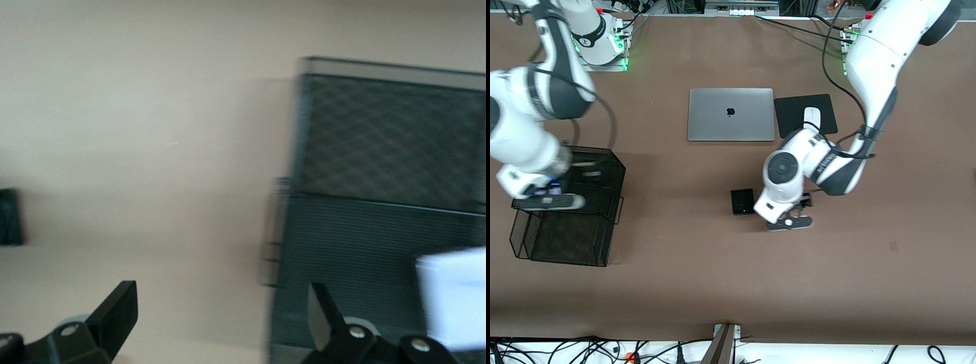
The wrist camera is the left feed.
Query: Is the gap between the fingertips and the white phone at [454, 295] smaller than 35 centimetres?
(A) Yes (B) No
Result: A
